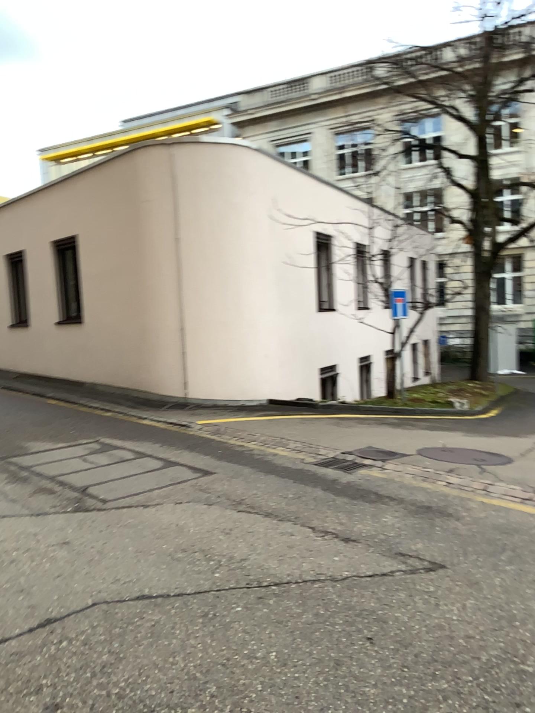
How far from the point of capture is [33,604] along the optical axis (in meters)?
3.14

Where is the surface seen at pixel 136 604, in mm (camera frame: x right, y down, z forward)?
(-688, 1357, 3129)

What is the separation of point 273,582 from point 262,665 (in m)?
0.80

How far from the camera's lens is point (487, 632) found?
283cm

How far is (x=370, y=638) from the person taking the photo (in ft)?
9.18

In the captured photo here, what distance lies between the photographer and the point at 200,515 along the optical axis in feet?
14.9

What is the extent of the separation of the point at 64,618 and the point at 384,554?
1.95 meters

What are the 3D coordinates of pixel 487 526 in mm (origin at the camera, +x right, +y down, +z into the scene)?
(1594, 1281, 4250)

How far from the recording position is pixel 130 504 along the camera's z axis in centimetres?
486

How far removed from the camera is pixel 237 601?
3.17 metres

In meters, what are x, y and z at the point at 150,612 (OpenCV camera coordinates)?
(-0.60, 1.36, 3.04)

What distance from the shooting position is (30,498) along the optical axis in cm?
499

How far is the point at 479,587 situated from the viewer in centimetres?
327

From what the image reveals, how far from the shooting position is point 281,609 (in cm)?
307
